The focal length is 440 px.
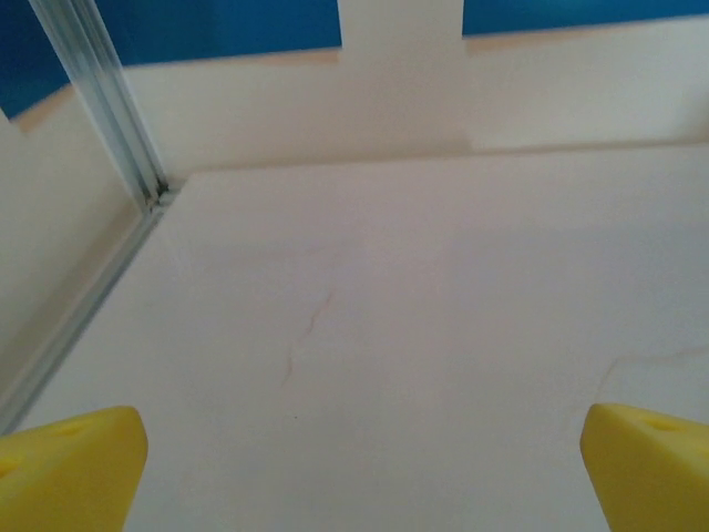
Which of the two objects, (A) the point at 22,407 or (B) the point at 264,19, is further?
(B) the point at 264,19

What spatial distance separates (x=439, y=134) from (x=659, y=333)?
0.311 m

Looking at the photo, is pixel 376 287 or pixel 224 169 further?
pixel 224 169

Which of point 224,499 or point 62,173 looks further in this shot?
point 62,173

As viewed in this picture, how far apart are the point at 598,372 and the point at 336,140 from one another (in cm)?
37.6

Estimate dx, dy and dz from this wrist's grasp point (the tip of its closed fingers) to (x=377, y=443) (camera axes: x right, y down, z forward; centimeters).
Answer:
(1.2, 7.2, 16.7)

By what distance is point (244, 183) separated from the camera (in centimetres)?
51.7

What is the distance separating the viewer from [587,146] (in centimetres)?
50.3

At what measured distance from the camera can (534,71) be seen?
1.499ft

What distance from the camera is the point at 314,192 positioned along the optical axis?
486 millimetres

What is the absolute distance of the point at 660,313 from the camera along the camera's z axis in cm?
31.1

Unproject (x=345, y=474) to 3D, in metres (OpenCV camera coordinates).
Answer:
(-0.006, 0.120, 0.248)

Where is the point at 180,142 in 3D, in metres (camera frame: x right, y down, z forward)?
(-0.221, -0.155, 0.546)

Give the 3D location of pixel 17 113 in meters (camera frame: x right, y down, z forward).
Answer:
(-0.307, -0.138, 0.391)

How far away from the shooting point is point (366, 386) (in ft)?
0.955

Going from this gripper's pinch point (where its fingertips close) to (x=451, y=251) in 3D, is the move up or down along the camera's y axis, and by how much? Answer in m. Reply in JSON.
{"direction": "up", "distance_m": 0.048}

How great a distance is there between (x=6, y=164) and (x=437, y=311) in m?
0.391

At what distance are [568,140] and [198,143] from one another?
446 millimetres

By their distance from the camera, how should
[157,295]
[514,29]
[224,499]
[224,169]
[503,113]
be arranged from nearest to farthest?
[224,499] → [157,295] → [514,29] → [503,113] → [224,169]

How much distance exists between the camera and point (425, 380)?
11.39 inches

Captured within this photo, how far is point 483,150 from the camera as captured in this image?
20.30 inches

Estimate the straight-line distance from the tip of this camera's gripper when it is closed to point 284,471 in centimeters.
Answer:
18.6

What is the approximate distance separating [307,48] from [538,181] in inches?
11.11

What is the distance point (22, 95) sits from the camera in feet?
1.304

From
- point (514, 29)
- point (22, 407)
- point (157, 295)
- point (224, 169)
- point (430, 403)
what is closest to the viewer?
point (430, 403)

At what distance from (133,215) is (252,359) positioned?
0.331m

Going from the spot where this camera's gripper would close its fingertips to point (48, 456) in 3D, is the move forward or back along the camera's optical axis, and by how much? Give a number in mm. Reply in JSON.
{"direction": "back", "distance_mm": 24}
